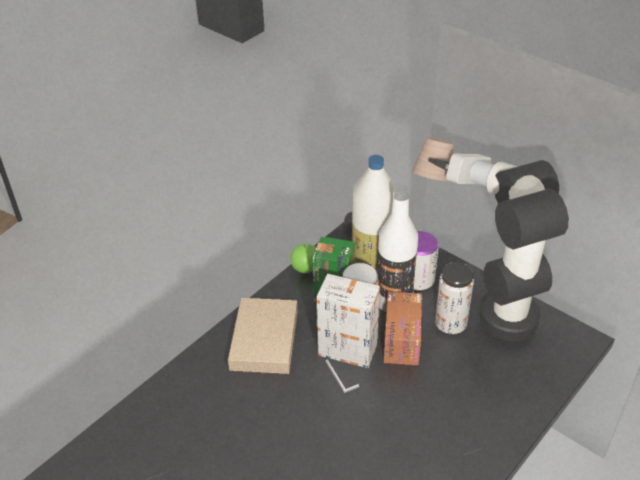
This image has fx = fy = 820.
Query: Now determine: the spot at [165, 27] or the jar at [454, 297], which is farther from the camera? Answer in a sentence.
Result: Of the spot at [165, 27] and the jar at [454, 297], the one sitting further away is the spot at [165, 27].
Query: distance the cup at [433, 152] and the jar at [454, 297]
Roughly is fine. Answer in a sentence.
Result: The 3D distance between the cup at [433, 152] and the jar at [454, 297] comes to 0.3 m.
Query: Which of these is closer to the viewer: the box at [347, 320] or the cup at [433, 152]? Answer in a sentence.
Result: Of the box at [347, 320] and the cup at [433, 152], the shallower in depth is the box.
